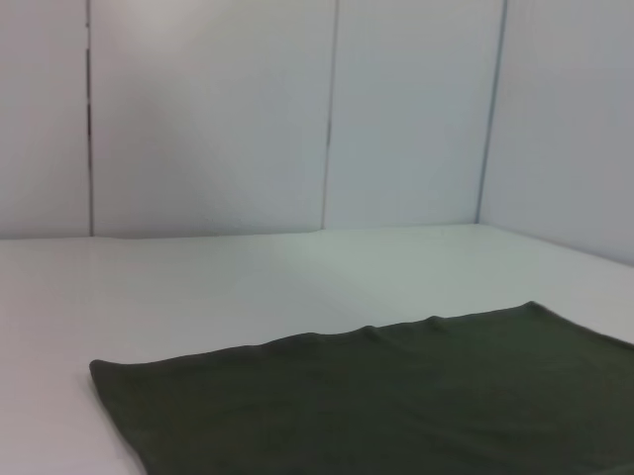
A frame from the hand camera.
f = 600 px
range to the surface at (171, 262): 81.1cm
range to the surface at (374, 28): 101.1cm
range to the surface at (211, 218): 96.6cm
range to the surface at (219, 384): 48.2cm
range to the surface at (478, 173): 120.0cm
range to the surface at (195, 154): 93.0cm
